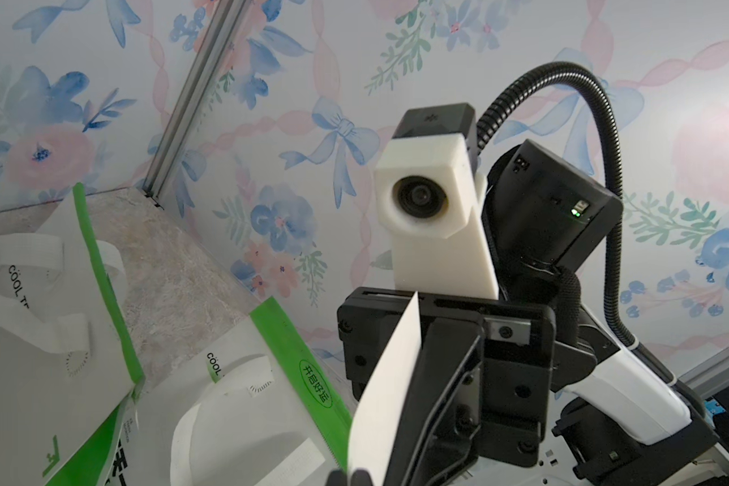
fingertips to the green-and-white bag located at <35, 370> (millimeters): 306
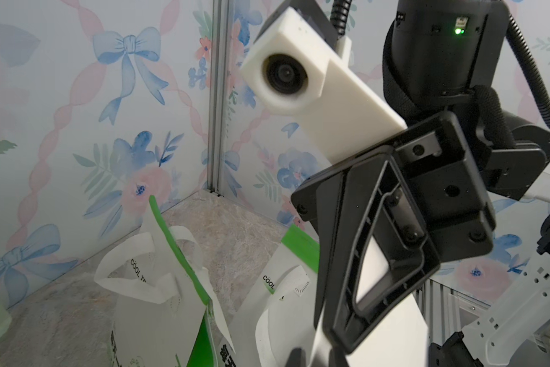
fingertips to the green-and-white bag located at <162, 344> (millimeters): 302
